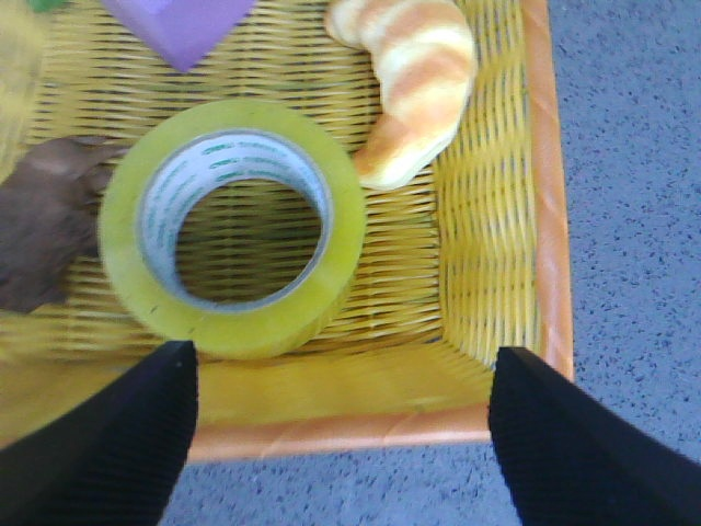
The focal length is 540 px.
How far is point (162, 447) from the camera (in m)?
0.097
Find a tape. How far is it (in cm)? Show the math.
Pixel: (215, 145)
Endpoints: (112, 180), (354, 269)
Apparent size = √((354 - 112)² + (269 - 180)²) = 258 px
True size ≈ 10.9 cm
Distance = focal length · true size / apparent size = 540 · 10.9 / 258 = 22.8 cm
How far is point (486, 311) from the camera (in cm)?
24.0
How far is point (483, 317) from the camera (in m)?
0.241
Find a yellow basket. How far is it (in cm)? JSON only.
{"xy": [463, 273], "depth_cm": 25.7}
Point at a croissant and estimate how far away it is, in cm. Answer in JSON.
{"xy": [420, 43], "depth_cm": 24.8}
